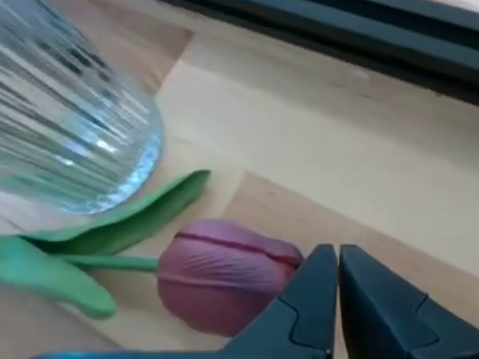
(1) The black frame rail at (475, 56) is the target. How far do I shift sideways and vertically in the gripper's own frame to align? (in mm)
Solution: Shift 42 mm right and 50 mm up.
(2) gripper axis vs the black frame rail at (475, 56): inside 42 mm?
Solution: Nope.
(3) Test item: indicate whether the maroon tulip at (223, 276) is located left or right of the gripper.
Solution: I'm going with left.
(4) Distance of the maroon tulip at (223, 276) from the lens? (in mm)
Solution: Approximately 119 mm.
